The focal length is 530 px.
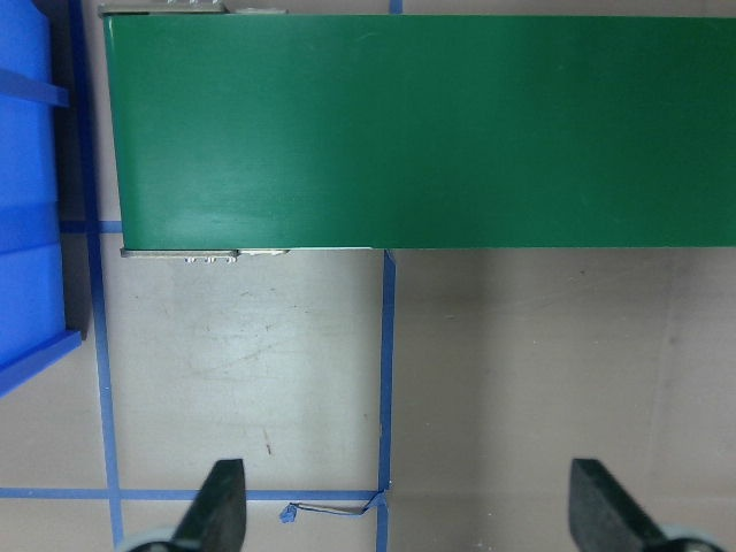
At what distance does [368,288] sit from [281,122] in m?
0.155

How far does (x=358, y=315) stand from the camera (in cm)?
44.7

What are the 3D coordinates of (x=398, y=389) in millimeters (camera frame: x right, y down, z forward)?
(24, 96, 460)

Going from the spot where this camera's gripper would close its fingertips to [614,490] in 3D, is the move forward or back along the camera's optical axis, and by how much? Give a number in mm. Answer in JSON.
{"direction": "back", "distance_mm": 35}

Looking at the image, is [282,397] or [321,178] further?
[282,397]

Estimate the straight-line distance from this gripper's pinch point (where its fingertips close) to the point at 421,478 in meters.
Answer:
0.341

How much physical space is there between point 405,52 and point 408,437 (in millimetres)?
313

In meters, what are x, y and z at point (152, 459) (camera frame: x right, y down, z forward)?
(-0.192, 0.159, 0.468)

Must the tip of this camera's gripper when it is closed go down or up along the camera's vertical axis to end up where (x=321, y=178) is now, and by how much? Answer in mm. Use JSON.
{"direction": "up", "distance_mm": 124}

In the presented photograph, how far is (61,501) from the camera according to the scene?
18.67 inches

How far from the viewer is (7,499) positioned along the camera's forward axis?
1.552 feet

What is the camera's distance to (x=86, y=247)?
0.431 meters

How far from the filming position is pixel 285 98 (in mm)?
346

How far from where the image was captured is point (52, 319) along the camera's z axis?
415 millimetres

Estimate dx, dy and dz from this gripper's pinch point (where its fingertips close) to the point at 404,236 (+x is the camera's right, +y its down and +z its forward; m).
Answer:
(0.010, -0.086, 0.203)

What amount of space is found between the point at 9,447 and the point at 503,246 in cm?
45.1

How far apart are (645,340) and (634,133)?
19.1 centimetres

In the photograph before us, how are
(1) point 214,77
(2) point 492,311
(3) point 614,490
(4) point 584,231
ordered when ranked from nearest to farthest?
(3) point 614,490 < (1) point 214,77 < (4) point 584,231 < (2) point 492,311

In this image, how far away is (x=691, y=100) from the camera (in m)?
0.351

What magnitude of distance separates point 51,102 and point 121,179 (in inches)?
3.52

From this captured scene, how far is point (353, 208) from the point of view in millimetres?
360

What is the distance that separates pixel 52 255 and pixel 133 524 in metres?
0.252

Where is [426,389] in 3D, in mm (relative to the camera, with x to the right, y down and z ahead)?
(48, 96, 461)

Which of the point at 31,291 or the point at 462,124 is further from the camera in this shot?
the point at 31,291

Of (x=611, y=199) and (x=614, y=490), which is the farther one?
(x=611, y=199)

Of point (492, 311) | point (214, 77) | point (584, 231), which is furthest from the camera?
point (492, 311)

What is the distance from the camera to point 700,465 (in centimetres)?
48.1
